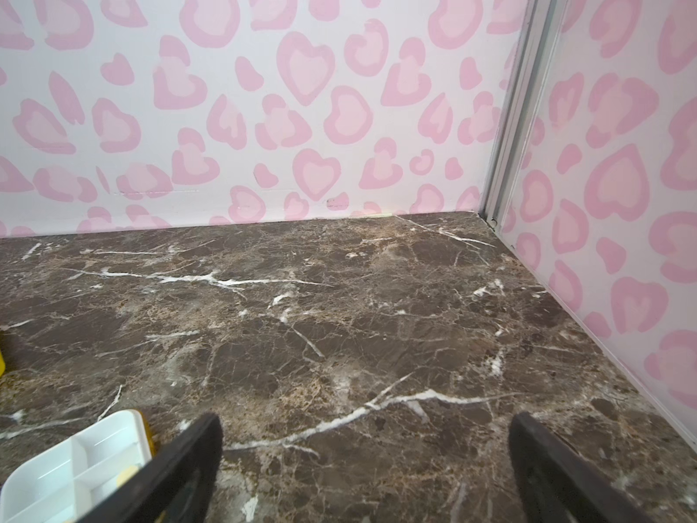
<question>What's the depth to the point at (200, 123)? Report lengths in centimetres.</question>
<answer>Depth: 41.4 centimetres.</answer>
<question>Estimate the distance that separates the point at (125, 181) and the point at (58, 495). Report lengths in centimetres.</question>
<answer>Estimated: 39.5 centimetres.</answer>
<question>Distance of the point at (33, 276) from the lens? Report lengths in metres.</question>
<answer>About 0.359 metres.</answer>
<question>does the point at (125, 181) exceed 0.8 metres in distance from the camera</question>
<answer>no</answer>
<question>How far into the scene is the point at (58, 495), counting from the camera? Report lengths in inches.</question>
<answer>Maybe 6.7 inches.</answer>
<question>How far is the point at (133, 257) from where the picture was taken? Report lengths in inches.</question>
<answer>I'd estimate 15.2 inches.</answer>
